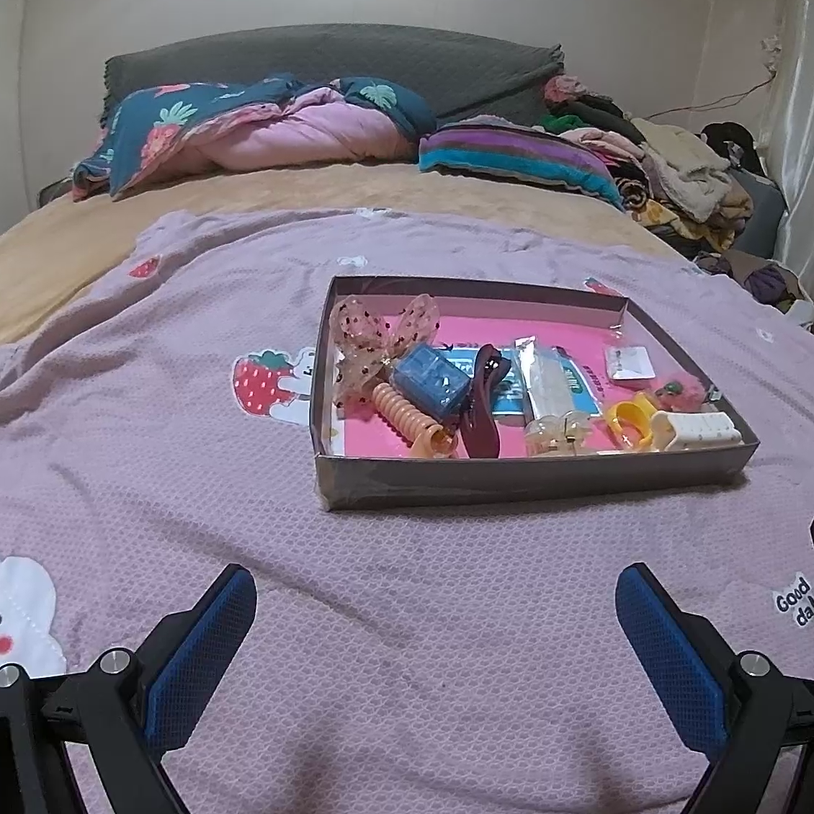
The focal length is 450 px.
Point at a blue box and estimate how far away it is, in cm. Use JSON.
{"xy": [431, 379], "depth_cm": 27.2}
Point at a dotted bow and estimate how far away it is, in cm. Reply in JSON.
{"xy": [358, 331], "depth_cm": 29.9}
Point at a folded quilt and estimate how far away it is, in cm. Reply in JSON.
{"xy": [261, 135], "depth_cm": 92.1}
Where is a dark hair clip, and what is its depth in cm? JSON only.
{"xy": [485, 416], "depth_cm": 26.4}
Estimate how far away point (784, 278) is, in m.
1.197
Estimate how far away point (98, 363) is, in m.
0.279
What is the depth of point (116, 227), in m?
0.636
